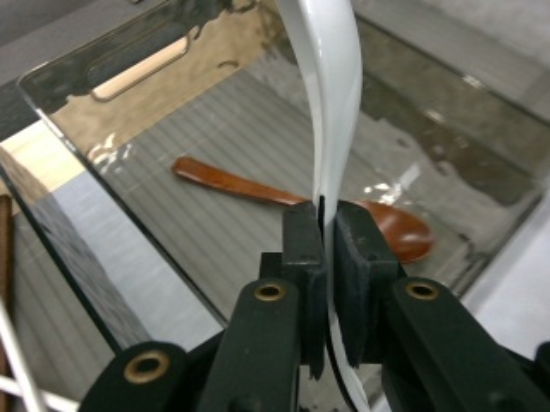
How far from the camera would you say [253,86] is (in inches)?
12.46

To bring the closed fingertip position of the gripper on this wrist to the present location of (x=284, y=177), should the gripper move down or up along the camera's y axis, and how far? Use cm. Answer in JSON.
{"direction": "up", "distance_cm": 2.8}

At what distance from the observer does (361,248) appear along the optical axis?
0.256ft

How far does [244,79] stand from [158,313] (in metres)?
0.202

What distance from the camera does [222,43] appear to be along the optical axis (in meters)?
0.309

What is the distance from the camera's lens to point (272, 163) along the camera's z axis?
0.912 feet

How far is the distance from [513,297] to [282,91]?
0.225m

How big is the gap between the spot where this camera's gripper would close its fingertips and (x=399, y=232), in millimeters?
125

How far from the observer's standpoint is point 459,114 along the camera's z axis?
0.749ft

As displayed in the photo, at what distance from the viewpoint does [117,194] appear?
10.47 inches

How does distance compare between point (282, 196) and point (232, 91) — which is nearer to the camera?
point (282, 196)

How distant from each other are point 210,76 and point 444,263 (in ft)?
0.774

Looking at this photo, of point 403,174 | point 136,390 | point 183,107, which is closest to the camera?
point 136,390

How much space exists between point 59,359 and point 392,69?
27.3 cm

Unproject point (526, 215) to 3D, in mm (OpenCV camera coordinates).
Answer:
(116, 4, 166)

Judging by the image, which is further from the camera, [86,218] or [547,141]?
[86,218]

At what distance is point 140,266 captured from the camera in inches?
9.70

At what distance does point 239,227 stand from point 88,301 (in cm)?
11.2

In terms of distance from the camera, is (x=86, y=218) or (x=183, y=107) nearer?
(x=86, y=218)

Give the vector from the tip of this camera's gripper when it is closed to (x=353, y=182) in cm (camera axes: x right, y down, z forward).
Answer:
(4.1, -2.4, 15.3)

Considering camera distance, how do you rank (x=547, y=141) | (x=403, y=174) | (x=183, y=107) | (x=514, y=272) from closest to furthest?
(x=547, y=141) < (x=514, y=272) < (x=403, y=174) < (x=183, y=107)

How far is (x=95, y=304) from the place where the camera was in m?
0.166

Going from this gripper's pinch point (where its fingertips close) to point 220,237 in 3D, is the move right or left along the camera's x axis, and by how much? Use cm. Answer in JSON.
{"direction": "left", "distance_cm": 5.1}

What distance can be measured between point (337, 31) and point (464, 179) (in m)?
0.150

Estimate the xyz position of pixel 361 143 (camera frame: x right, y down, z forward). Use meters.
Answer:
(0.063, -0.045, 0.266)

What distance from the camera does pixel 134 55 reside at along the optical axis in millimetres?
271

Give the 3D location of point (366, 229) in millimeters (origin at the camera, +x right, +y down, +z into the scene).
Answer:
(21, 5, 85)
